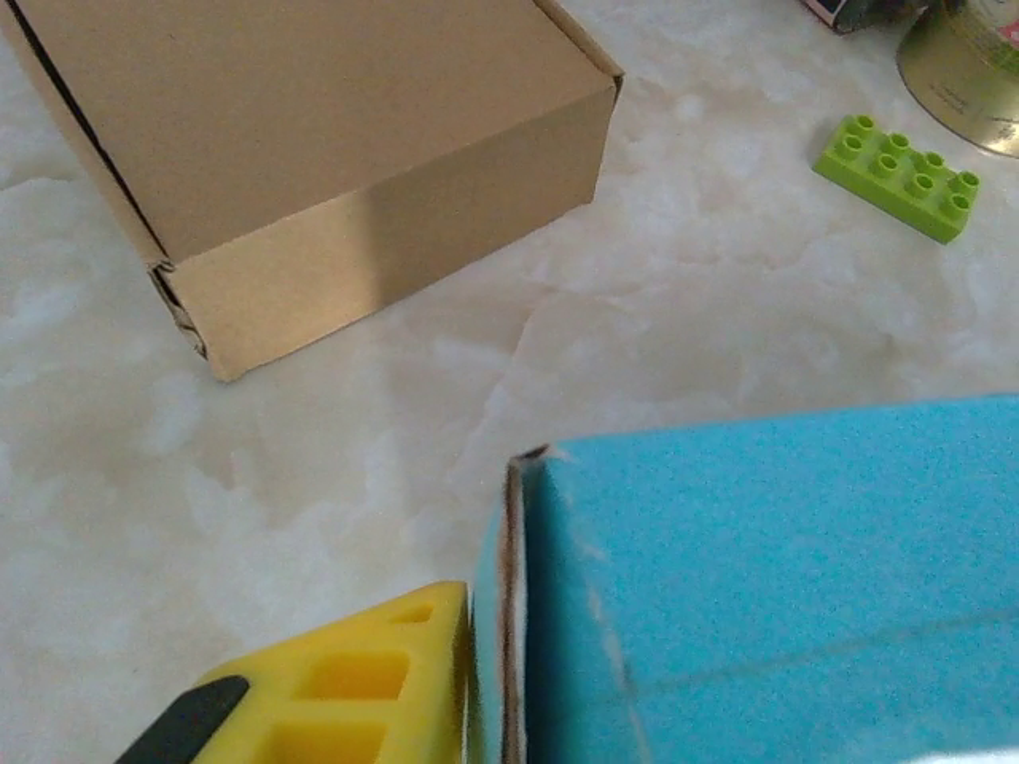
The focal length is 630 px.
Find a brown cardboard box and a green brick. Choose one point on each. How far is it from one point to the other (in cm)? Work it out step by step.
Brown cardboard box: at (306, 159), depth ≈ 16.7 cm
Green brick: at (908, 182), depth ≈ 25.5 cm
Offset across the image ≈ 22.1 cm
Depth offset = 25.5 − 16.7 = 8.8 cm
Total distance = √(offset across the image² + depth offset²) = √(22.1² + 8.8²) = 23.8 cm
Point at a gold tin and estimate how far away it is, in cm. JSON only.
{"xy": [960, 51], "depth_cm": 27.5}
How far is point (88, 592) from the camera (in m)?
0.161
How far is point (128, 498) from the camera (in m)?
0.172
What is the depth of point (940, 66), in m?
0.284
